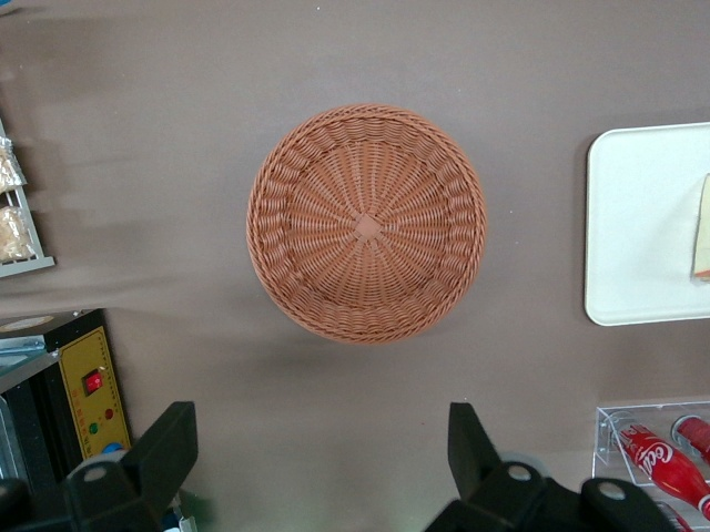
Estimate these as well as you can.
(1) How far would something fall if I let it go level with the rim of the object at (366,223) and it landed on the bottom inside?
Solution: 48mm
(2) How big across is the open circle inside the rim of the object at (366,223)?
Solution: 274mm
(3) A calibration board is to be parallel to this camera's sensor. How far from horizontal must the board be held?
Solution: 10 degrees
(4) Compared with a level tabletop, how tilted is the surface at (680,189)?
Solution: 0 degrees
